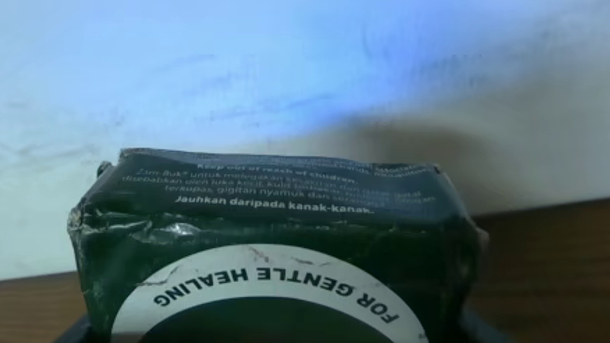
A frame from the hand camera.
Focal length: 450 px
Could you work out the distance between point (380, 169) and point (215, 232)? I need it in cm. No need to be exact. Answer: Close to 4 cm.
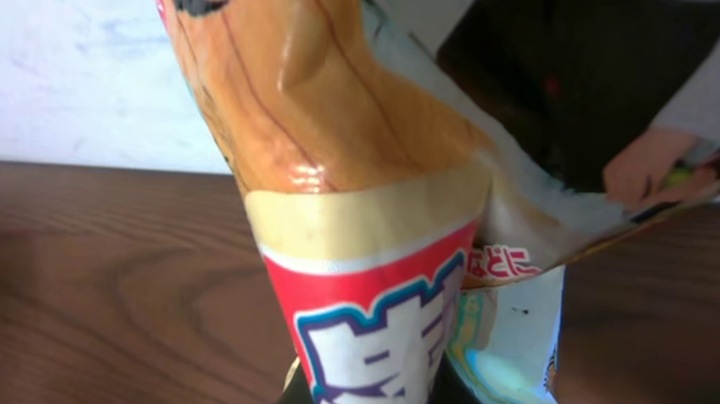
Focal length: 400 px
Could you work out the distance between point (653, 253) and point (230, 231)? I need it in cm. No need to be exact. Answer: Close to 29 cm.
